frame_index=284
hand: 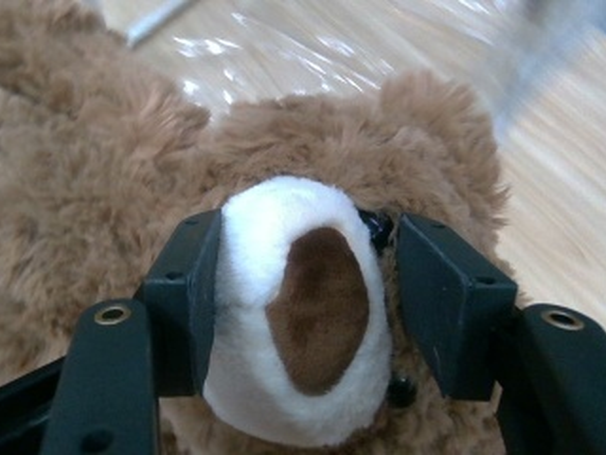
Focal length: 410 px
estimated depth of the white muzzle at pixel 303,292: 0.093 m
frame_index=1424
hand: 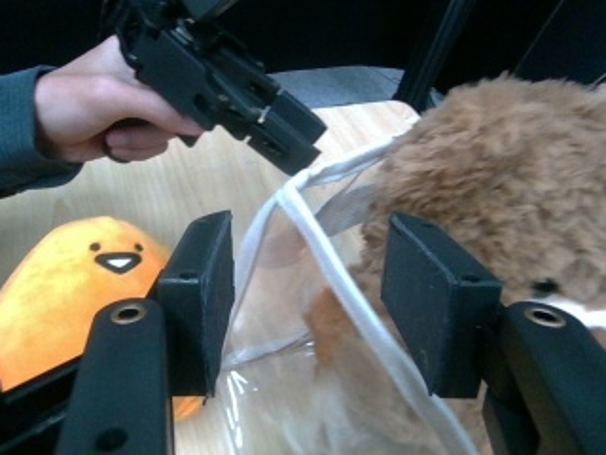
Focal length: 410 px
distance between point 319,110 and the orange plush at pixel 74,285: 0.423 m
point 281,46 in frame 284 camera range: 0.296 m
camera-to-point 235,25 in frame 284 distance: 0.302 m
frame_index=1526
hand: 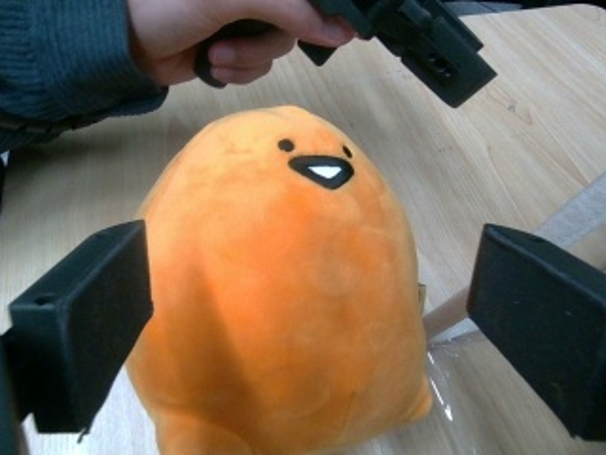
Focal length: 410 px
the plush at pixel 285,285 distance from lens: 0.132 m
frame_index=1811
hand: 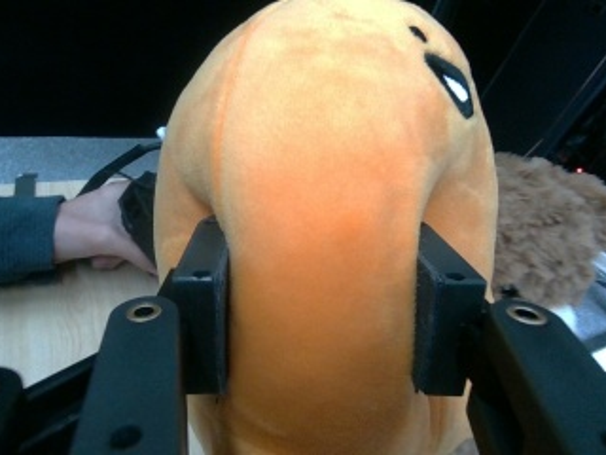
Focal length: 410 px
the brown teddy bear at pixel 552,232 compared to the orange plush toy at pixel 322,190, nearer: The orange plush toy
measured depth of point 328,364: 0.084 m
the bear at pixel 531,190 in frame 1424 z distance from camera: 0.153 m
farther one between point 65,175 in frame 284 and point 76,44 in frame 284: Point 76,44 in frame 284
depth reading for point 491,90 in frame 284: 0.295 m
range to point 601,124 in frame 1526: 0.361 m
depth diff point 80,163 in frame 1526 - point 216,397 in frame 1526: 0.152 m
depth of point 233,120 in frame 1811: 0.082 m
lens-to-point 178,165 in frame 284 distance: 0.121 m
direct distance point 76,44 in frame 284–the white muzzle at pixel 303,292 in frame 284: 0.139 m
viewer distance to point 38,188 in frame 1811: 0.461 m
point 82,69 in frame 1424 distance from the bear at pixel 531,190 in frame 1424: 0.245 m
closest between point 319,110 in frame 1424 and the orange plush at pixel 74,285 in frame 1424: The orange plush at pixel 74,285 in frame 1424
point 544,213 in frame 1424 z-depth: 0.151 m
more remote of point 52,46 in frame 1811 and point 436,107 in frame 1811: Point 52,46 in frame 1811
